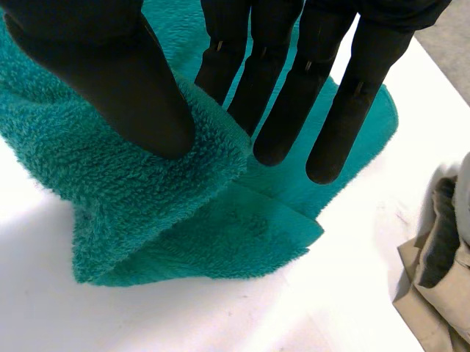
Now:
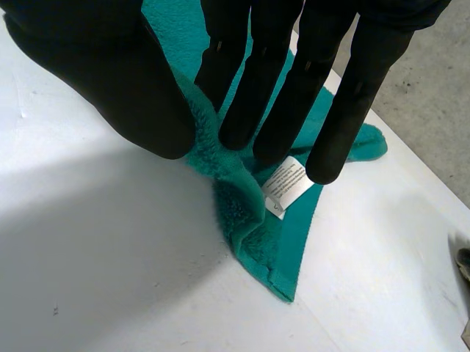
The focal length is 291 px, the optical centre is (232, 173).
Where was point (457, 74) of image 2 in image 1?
out of view
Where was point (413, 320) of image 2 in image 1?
[351, 230]
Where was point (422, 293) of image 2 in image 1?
[372, 211]
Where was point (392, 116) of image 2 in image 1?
[428, 34]
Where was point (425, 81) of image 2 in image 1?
out of view
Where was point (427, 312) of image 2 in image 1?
[369, 226]
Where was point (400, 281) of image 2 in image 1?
[351, 199]
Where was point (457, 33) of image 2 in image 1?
out of view
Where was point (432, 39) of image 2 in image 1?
out of view
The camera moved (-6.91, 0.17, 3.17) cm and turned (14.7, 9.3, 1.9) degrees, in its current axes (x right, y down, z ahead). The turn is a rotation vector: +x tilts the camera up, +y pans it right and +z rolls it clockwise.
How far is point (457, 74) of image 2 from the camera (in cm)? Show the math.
Match in image 1: out of view, so can't triangulate
Depth ~ 51.1 cm
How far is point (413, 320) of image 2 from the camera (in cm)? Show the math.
Match in image 1: (351, 230)
Lens distortion: small
Without the rotation = (351, 230) rotated by (-14.7, -9.3, -1.9) degrees = (309, 305)
Parallax in x = 309 - 413 = -104 px
Pixels from centre = 309 - 232 = 77 px
Depth = (focal length * move right - pixels from centre * move ahead) / parallax = (291 * (-6.91) - 77 * 3.17) / (-104) = (-2010.81 - 244.09) / (-104) = -2254.9 / (-104) = 21.7 cm
